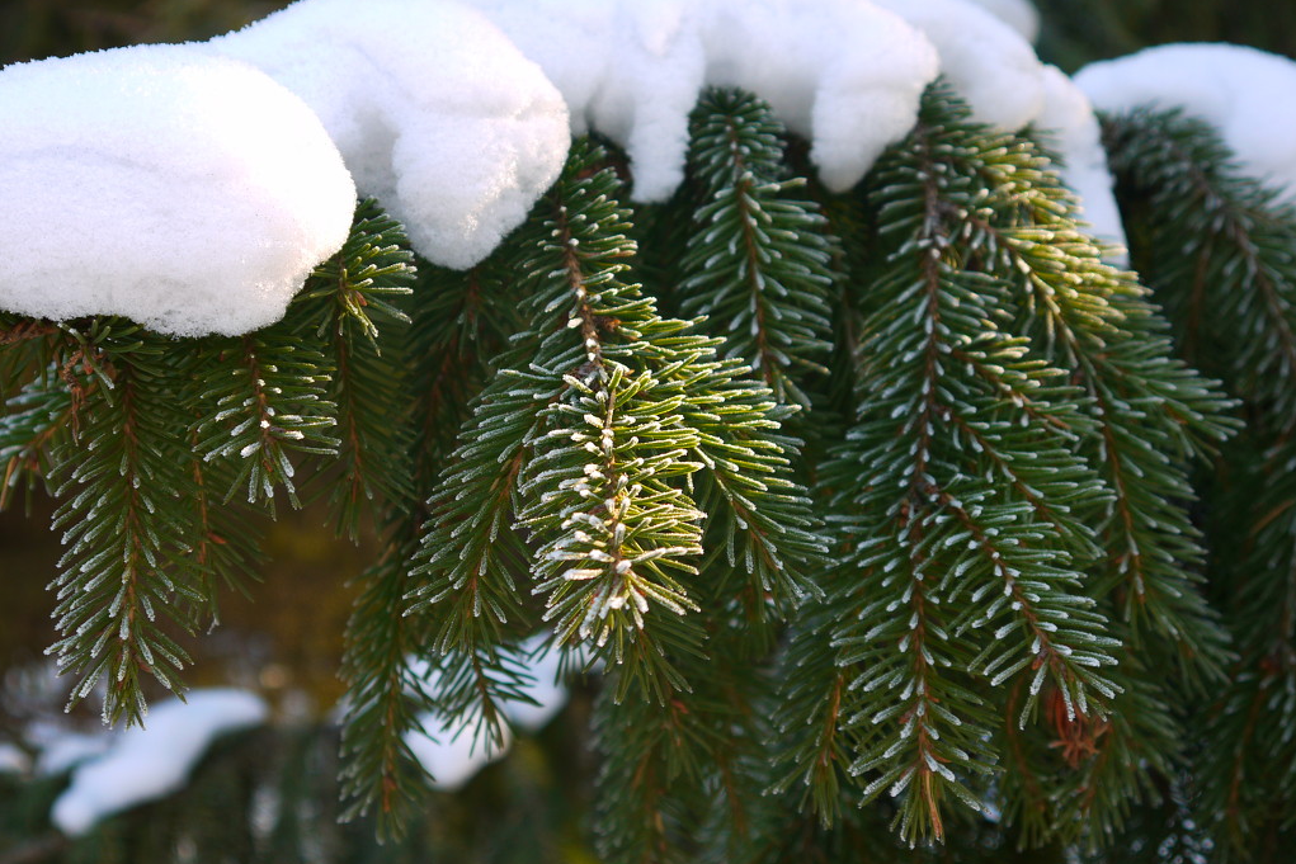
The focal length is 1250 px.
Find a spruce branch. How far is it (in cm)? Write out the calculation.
Location: (754, 245)
Opposite edges: (721, 90), (788, 400)
Size in pixels = √((788 − 721)² + (400 − 90)²) = 317 px
True size ≈ 8.5 cm
Depth = focal length × true size / size in pixels = 1250 × 8.5 / 317 = 33.5 cm
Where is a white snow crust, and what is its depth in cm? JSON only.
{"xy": [103, 192], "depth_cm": 27.2}
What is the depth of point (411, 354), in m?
0.354
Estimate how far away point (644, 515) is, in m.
0.260
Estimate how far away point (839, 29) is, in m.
0.364
